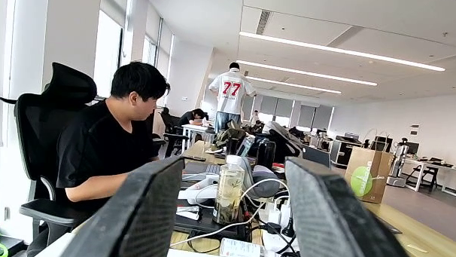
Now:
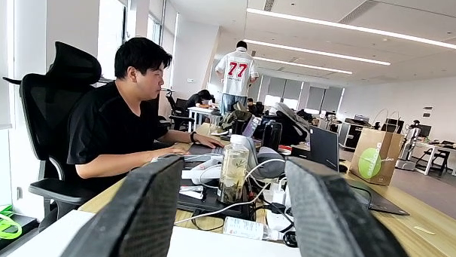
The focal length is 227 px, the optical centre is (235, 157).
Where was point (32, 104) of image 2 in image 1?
[26, 123]
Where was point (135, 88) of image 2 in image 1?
[130, 109]
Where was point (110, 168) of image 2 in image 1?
[101, 190]
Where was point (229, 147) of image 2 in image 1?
[225, 167]
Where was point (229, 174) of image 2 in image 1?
[225, 194]
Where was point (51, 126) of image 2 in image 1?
[45, 145]
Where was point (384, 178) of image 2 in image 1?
[376, 196]
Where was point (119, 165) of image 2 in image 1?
[110, 186]
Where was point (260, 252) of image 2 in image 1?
out of view
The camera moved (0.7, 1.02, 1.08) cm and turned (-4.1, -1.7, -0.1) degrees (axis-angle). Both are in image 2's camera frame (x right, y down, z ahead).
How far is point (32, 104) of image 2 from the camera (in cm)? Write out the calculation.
Match in image 1: (26, 123)
Lens distortion: small
Without the rotation = (26, 123) rotated by (4.1, 1.7, 0.1) degrees = (36, 107)
Parallax in x = 36 - 32 = 4 px, too small to triangulate
Depth by eye ≈ 92.0 cm
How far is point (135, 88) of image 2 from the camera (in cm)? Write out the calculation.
Match in image 1: (130, 109)
Lens distortion: small
Without the rotation = (130, 109) rotated by (4.1, 1.7, 0.1) degrees = (136, 92)
Parallax in y = 92 - 88 = 4 px, too small to triangulate
Depth by eye ≈ 97.6 cm
